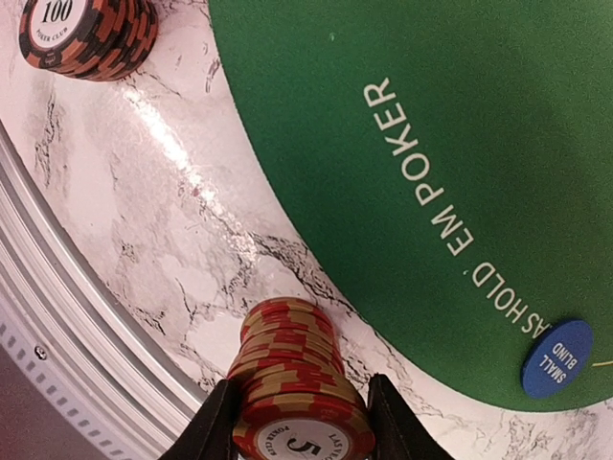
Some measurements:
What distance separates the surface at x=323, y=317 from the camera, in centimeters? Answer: Maybe 12.4 cm.
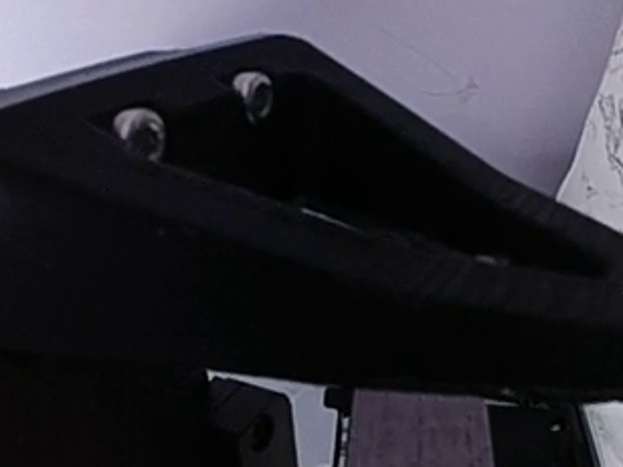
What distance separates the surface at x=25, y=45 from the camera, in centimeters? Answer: Maybe 52.8 cm.
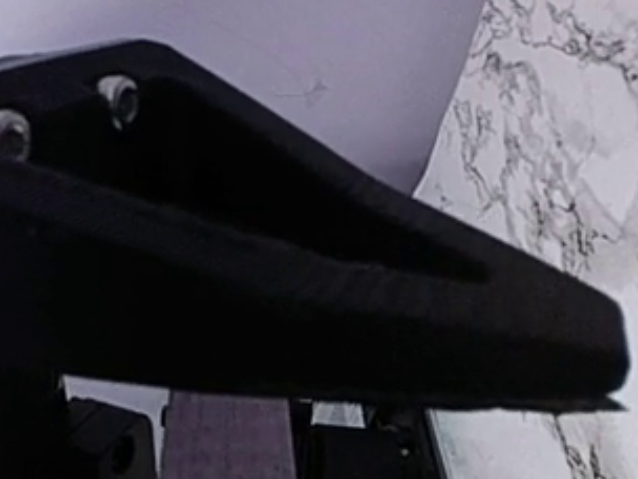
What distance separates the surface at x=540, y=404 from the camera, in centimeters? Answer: Maybe 6.3 cm.
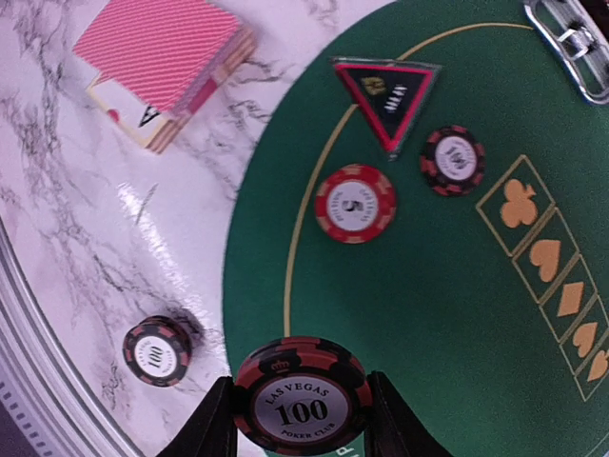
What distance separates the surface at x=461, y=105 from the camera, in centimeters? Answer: Maybe 17.9 cm.
